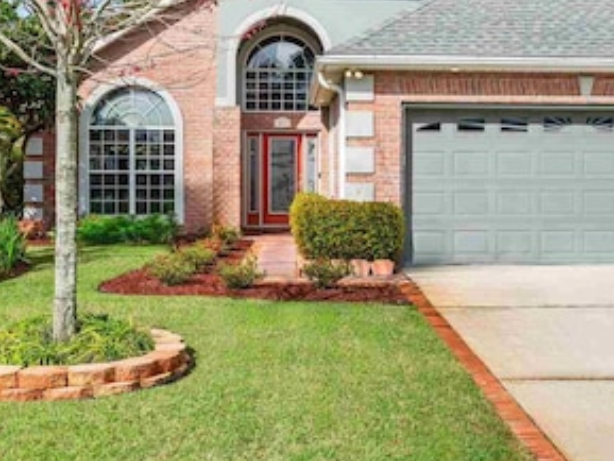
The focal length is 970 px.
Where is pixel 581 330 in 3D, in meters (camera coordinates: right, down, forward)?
(2.48, 0.90, 8.74)

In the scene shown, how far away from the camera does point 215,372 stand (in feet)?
22.7

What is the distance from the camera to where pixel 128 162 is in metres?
20.0

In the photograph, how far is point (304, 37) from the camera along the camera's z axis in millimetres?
20395

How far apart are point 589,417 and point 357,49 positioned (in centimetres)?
788

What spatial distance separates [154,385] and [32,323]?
4.09 feet

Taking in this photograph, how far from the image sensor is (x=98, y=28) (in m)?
6.86

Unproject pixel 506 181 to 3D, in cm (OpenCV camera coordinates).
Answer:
(279, -68, 1343)

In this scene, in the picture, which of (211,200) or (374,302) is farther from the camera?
(211,200)

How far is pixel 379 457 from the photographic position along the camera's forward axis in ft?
16.4

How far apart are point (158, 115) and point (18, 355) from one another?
45.2 ft

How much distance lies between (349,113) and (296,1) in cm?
719

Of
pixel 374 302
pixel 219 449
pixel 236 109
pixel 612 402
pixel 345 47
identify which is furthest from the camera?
pixel 236 109

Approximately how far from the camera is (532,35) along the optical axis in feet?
44.1

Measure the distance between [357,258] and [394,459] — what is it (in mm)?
7444

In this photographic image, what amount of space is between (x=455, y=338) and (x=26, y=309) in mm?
4233

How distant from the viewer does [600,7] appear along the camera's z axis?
1428 cm

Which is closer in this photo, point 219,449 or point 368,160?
point 219,449

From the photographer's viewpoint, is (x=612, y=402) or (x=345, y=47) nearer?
(x=612, y=402)

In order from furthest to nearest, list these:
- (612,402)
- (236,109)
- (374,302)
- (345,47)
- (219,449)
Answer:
(236,109) > (345,47) > (374,302) > (612,402) > (219,449)

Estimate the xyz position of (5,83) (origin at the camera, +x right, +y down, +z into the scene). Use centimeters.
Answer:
(-547, -269, 1802)

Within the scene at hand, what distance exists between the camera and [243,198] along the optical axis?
20890 millimetres

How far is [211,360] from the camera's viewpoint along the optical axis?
24.1 ft
